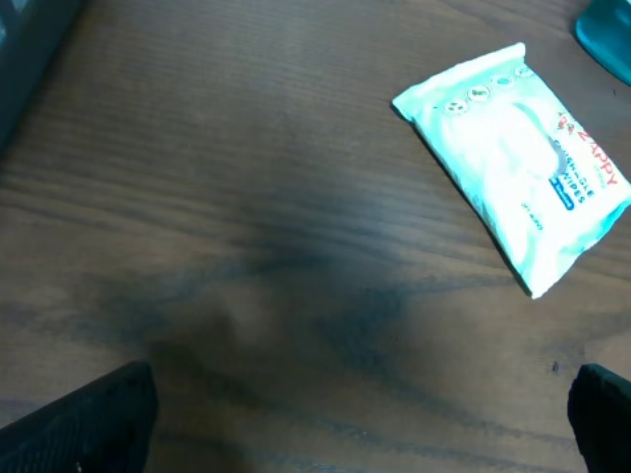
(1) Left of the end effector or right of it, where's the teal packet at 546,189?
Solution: right
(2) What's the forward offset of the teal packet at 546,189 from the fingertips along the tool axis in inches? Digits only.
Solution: 4.8
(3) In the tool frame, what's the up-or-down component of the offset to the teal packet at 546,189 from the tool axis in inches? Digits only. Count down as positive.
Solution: -0.1
